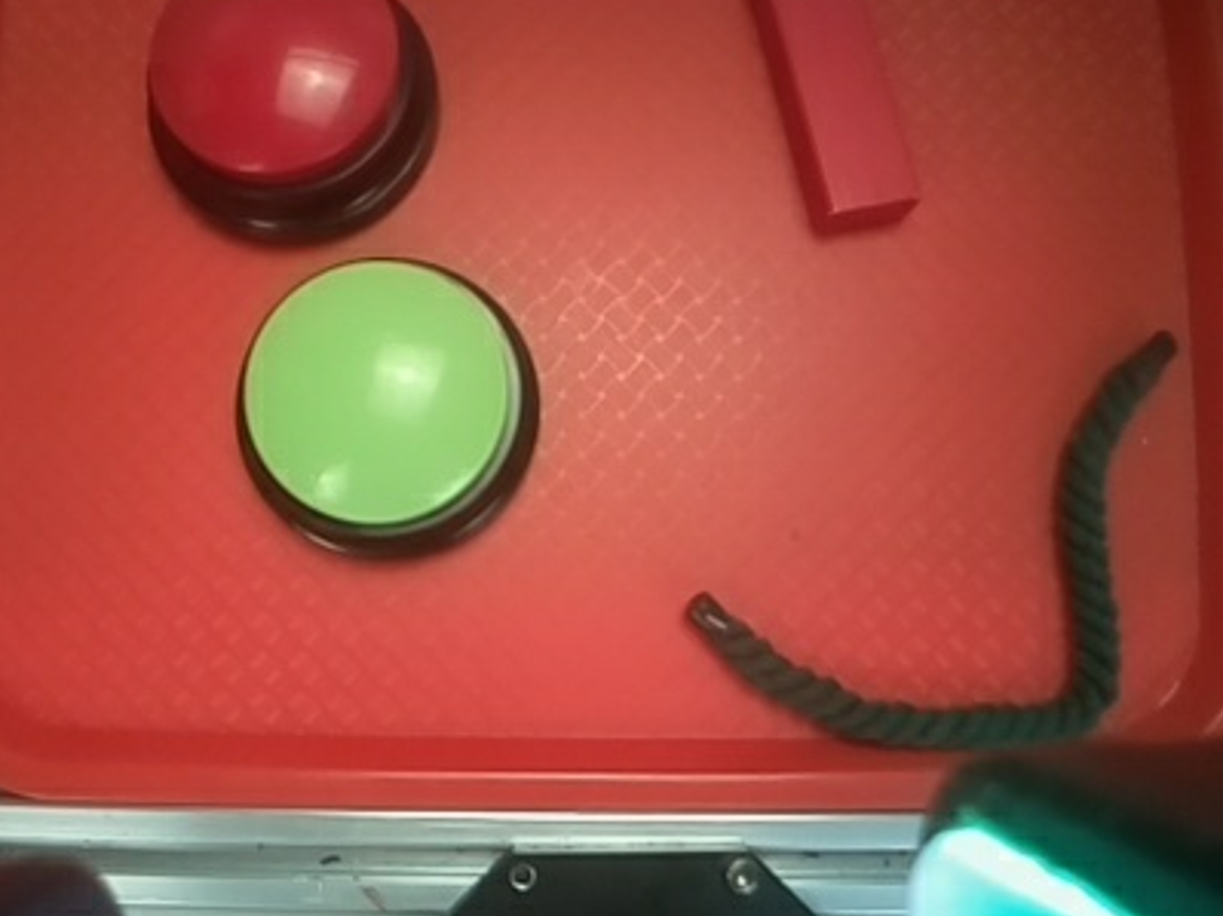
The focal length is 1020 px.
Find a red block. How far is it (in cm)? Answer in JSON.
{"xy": [829, 81], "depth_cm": 29.7}
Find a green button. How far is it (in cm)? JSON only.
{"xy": [384, 399], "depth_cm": 26.9}
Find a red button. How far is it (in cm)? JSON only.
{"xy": [283, 75], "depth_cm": 27.7}
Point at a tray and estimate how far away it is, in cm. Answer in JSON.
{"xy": [583, 696], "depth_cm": 29.9}
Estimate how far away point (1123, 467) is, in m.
0.303
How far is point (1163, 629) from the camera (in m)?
0.299
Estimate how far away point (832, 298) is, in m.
0.306
